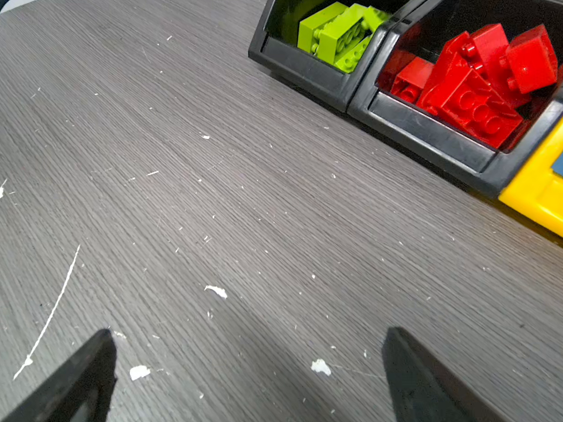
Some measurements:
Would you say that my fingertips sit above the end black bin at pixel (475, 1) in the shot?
No.
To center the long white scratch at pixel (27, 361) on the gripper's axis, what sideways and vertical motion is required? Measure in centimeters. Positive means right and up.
(-13.4, -9.3)
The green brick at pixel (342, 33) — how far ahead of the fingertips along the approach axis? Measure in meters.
0.262
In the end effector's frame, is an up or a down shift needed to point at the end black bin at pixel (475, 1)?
up
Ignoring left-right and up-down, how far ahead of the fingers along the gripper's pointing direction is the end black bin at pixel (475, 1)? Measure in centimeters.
26.9
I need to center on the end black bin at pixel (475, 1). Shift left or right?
right
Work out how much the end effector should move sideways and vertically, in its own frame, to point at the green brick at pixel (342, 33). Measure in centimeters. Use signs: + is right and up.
(9.2, 6.3)
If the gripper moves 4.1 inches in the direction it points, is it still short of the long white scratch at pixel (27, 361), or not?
No.
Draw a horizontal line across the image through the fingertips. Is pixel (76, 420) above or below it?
Below.
